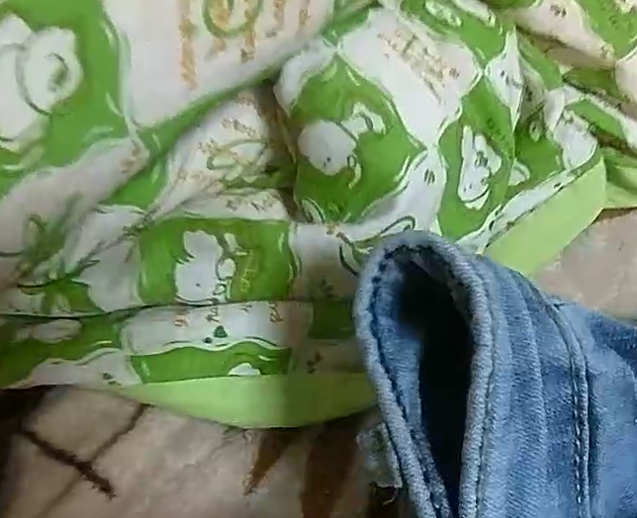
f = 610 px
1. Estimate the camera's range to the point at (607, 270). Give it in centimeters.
21.0 cm
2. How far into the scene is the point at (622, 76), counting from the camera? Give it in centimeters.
21.7 cm
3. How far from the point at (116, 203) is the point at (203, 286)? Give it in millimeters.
32 mm
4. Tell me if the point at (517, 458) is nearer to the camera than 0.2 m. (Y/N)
Y
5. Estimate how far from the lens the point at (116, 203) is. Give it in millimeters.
151 mm
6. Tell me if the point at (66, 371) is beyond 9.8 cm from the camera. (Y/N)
Y
